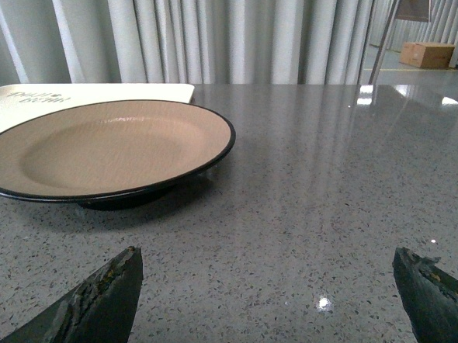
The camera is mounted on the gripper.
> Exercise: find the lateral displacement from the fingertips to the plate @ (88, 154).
Approximately 16.3 cm left.
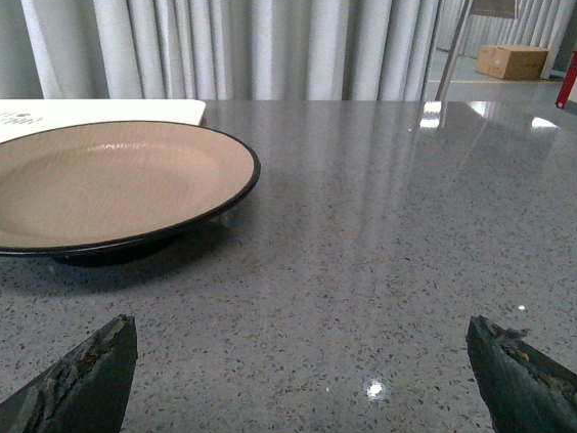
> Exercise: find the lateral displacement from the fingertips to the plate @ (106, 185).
Approximately 13.5 cm left.
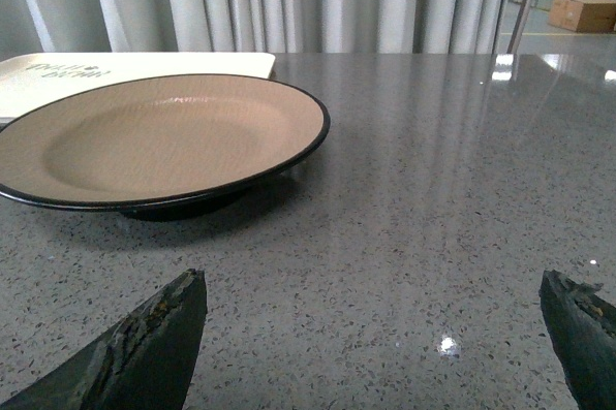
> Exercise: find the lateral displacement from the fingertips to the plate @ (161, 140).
Approximately 14.6 cm left.
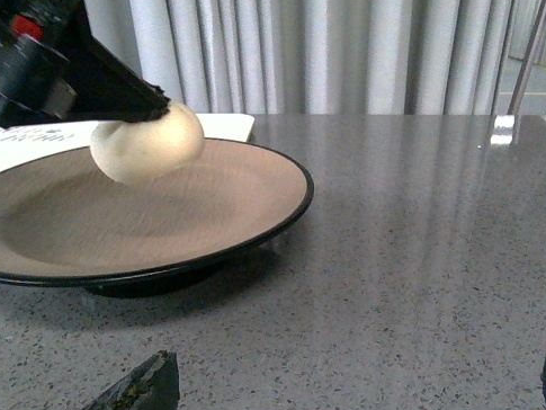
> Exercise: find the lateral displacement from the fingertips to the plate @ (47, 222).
Approximately 18.7 cm left.
